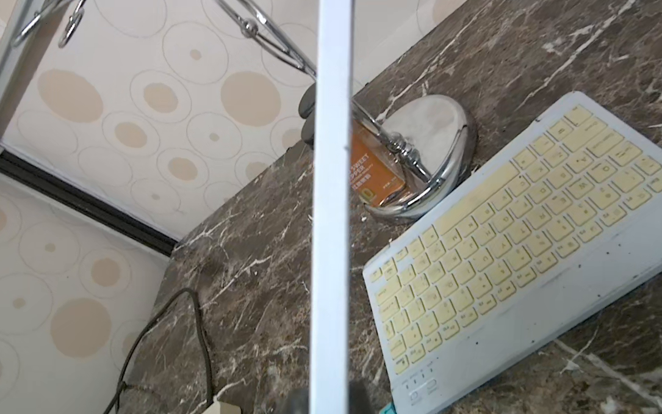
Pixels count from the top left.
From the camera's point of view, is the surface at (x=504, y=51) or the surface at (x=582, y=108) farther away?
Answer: the surface at (x=504, y=51)
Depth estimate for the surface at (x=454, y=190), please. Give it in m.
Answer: 0.390 m
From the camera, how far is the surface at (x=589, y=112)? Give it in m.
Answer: 0.317 m
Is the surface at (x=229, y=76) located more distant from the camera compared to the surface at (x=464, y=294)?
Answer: yes
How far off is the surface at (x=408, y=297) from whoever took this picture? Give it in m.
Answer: 0.365 m
